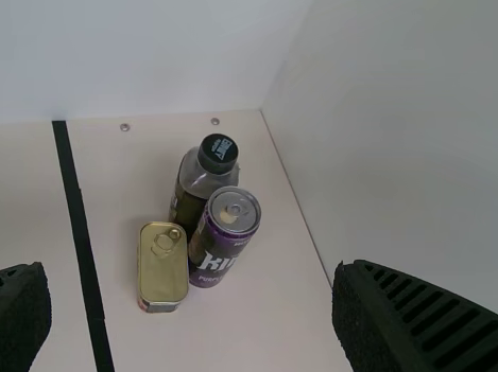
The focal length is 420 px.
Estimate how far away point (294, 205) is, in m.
0.624
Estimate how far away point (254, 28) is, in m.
0.537
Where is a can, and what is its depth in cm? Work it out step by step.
Location: (232, 217)
Edge pixels: (197, 227), (242, 249)
Span in pixels = √((242 − 197)² + (249 − 227)²) = 50 px
Physical span ≈ 5.1 cm
Distance from the camera = focal length × physical span ÷ span in pixels = 420 × 5.1 ÷ 50 = 42.8 cm
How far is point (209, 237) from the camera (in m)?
0.421
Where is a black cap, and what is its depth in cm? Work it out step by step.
Location: (217, 154)
Edge pixels: (212, 171), (224, 134)
Span in pixels = √((224 − 212)² + (171 − 134)²) = 39 px
Physical span ≈ 4.1 cm
Distance from the camera = focal length × physical span ÷ span in pixels = 420 × 4.1 ÷ 39 = 44.2 cm
